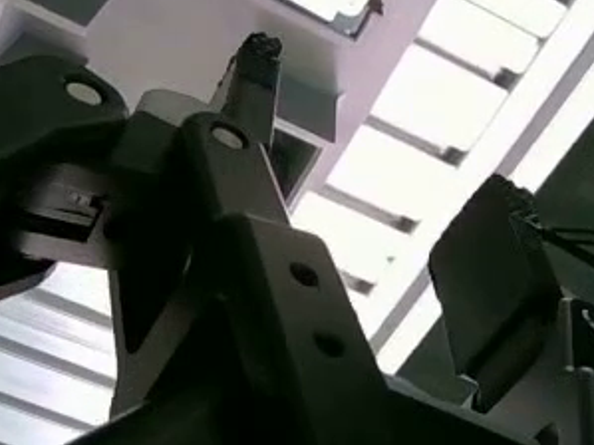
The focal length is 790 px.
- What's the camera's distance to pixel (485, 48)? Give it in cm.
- 30.5 centimetres.
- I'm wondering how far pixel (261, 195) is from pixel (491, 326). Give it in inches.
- 2.0 inches.
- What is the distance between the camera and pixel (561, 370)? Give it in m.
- 0.104 metres.
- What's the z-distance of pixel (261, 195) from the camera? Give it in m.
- 0.105 metres.
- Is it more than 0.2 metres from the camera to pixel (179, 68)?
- Yep.
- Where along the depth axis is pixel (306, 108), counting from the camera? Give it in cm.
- 29.2 centimetres.
